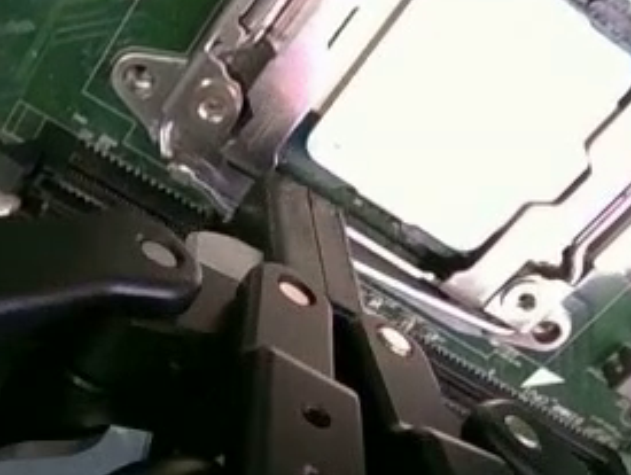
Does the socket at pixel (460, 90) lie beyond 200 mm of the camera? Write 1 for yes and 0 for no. 0
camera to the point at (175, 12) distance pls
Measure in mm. Estimated at 151 mm.
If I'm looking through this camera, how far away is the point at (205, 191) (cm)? Maybe 16.4 cm.
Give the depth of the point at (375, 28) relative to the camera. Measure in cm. Around 14.6 cm.
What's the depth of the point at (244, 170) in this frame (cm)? Depth: 15.9 cm.
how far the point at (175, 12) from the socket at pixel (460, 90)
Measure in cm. About 4.8 cm.
